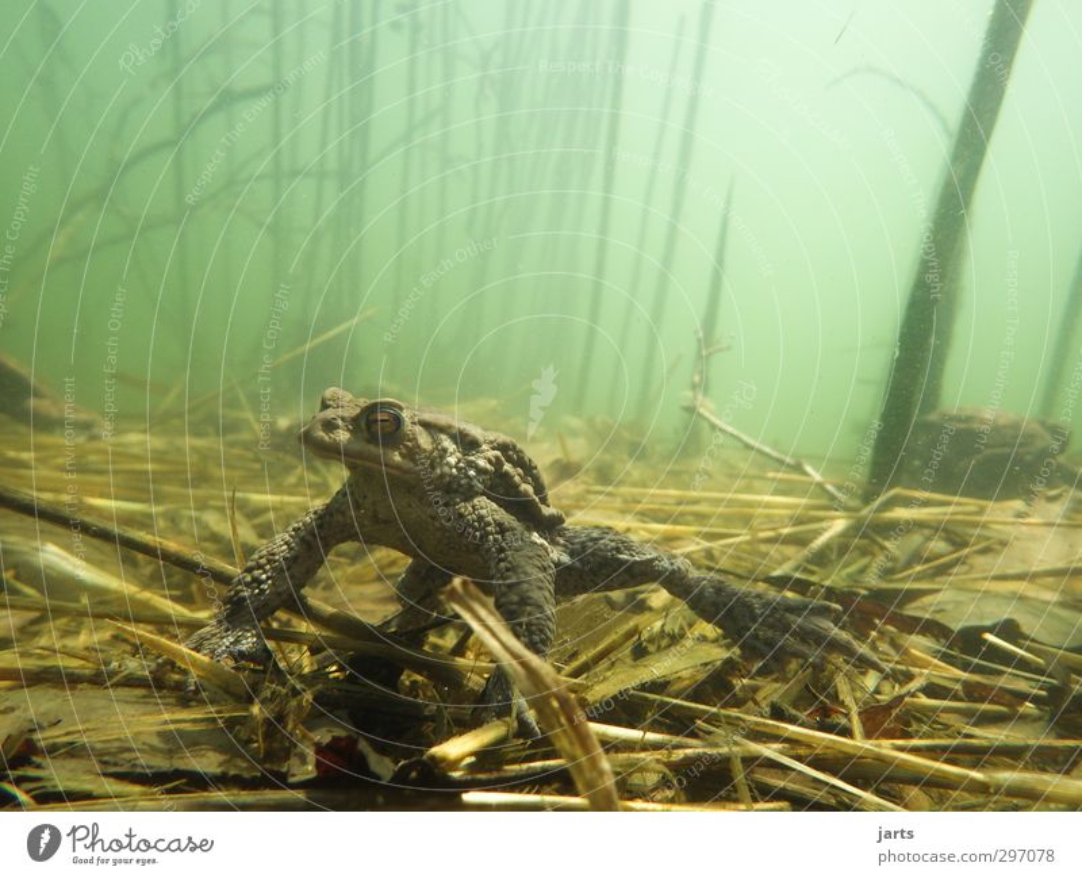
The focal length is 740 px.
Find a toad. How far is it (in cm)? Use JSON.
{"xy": [482, 545], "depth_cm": 10.6}
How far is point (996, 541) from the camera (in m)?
0.14
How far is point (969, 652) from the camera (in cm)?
11.4
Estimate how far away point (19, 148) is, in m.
0.10
